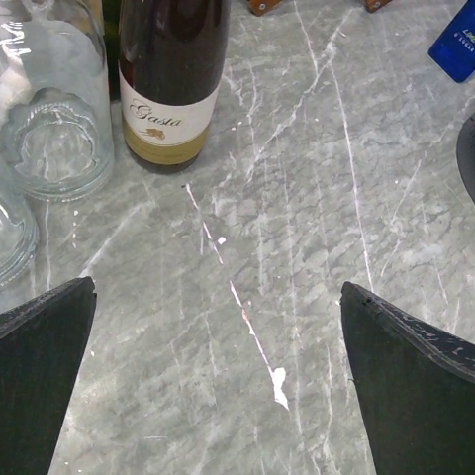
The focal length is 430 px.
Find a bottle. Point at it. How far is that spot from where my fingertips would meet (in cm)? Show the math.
Where the fingertips would meet: pixel (216, 290), depth ≈ 14.9 cm
Bottle: pixel (172, 30), depth ≈ 25.1 cm
Ahead = object depth - fingertip depth = 25.1 - 14.9 = 10.2 cm
Right of the fingertips ≈ -3.0 cm
Down from the fingertips ≈ -14.2 cm
Straight-line distance = sqrt(ahead^2 + right^2 + down^2) = sqrt(10.2^2 + (-3.0)^2 + (-14.2)^2) = 17.7 cm
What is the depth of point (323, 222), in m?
0.41
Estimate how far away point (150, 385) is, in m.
0.33
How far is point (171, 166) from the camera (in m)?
0.38
